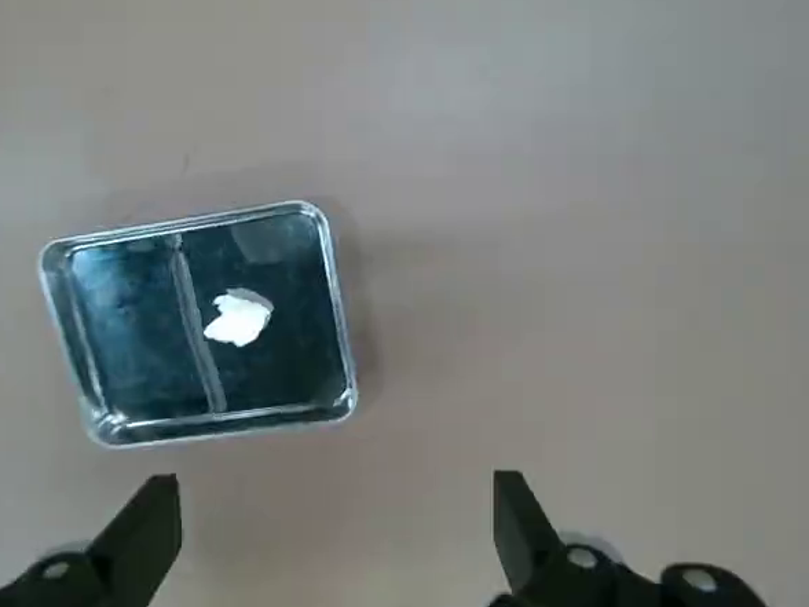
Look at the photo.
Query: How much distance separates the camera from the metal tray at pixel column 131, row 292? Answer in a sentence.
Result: The metal tray sits 19.2in from the camera.
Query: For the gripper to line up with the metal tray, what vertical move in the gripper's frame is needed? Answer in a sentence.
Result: The gripper's vertical error to the metal tray, expressed in its own frame, is 0.5in up.
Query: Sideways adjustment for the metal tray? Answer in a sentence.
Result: The TCP must translate sideways to align with the metal tray, by 8.3in left.
